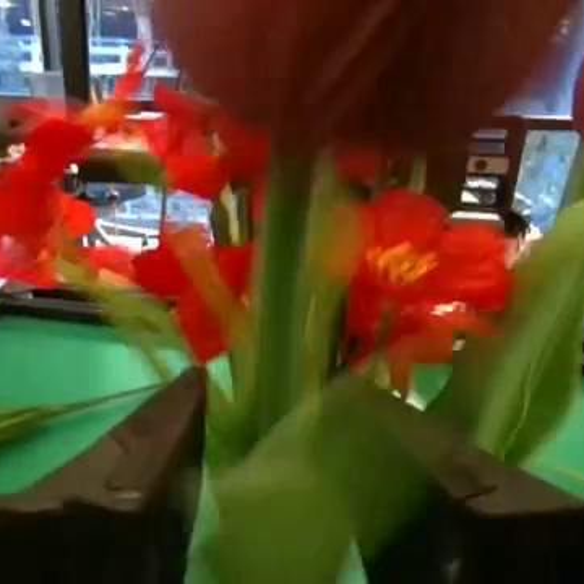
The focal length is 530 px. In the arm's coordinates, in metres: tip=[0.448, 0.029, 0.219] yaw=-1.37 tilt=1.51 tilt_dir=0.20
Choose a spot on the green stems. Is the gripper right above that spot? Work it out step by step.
Green stems: pixel (278, 325)
Spot straight below the gripper: (271, 390)
Error right in the image ≈ 0.000 m
Error up in the image ≈ -0.001 m
Image right, in the arm's axes = (cos(yaw), sin(yaw)) = (cos(-1.37), sin(-1.37)) = (0.199, -0.980)
Image up, in the arm's axes = (-sin(yaw), cos(yaw)) = (0.980, 0.199)
Move = error right × image right + error up × image up = 0.000 × (0.199, -0.980) + (-0.001) × (0.980, 0.199) = (-0.001, 0.000) m
Goal = tip + move = (0.448, 0.029) + (-0.001, 0.000) = (0.447, 0.029) m
Length of the move = √((-0.001)² + 0.000²) = 0.001 m
Lined up (within 0.02 m)? 0.001 < 0.02, so yes
